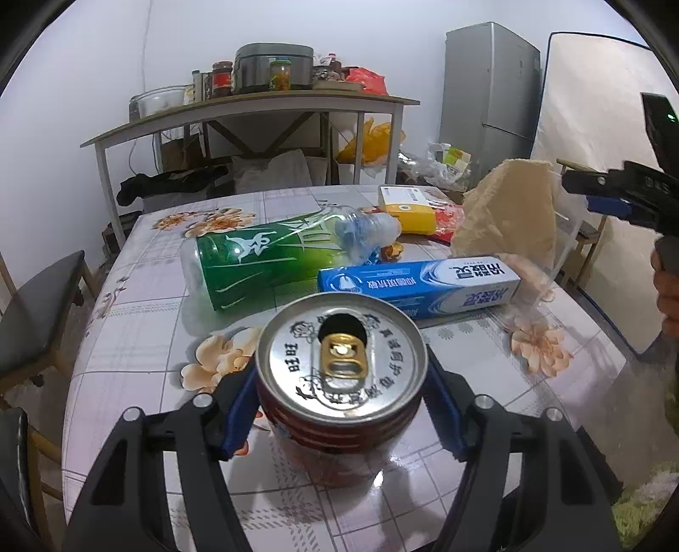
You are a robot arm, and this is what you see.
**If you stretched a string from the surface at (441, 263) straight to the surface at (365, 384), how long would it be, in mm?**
195 millimetres

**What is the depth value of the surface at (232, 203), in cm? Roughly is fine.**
49 centimetres, roughly.

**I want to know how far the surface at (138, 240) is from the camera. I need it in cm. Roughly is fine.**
36 centimetres or so.

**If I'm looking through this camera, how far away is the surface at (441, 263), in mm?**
Approximately 241 millimetres.

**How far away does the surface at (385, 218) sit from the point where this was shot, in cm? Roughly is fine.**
It's 29 centimetres away.

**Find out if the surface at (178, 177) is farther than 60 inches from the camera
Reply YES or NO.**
NO

